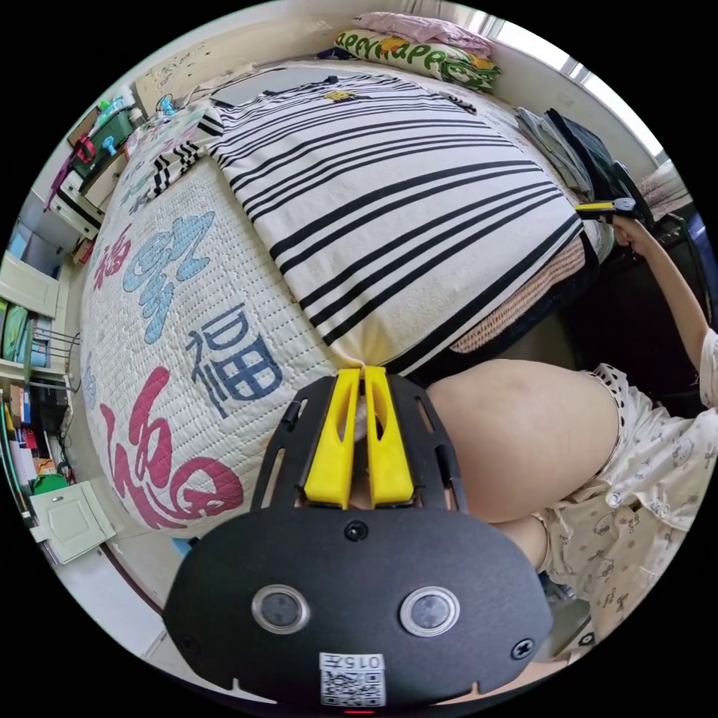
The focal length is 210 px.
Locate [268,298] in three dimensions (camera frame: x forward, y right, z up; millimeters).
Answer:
(198, -98, 69)

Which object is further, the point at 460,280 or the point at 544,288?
the point at 544,288

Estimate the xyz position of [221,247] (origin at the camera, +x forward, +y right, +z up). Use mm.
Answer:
(203, -180, 149)

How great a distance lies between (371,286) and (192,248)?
10.01 inches

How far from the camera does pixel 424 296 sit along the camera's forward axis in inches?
7.73

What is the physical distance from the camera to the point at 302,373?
0.642ft

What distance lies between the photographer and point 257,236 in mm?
208

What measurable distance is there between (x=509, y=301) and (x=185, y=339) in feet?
1.334

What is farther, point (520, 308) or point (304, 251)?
point (520, 308)

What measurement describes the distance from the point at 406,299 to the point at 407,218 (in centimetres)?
10.3

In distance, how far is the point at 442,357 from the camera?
0.227 metres

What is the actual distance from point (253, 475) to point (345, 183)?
1.192ft

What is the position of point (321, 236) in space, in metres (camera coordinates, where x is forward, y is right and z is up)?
(0.195, -0.044, 0.136)

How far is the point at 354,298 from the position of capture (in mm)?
194

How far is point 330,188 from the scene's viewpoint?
0.201 m

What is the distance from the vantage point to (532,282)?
0.233 m

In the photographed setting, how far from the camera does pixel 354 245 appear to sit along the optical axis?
194mm

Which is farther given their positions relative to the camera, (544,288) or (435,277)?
(544,288)

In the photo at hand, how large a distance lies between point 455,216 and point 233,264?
272 millimetres

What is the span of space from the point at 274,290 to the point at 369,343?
11.6 centimetres

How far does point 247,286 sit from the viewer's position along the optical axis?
199 millimetres
